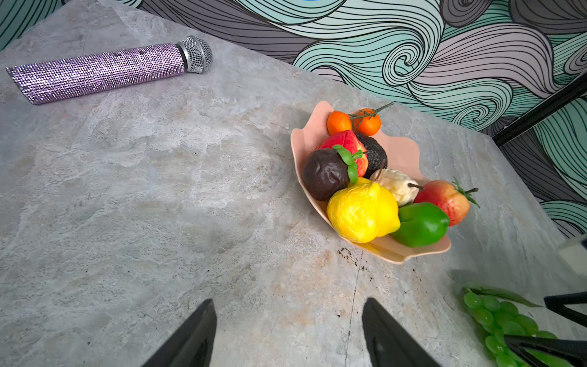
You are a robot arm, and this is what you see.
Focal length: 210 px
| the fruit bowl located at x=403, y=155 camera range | 36 cm |
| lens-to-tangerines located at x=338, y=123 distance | 31 cm |
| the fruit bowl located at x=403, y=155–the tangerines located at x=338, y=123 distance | 14 cm |
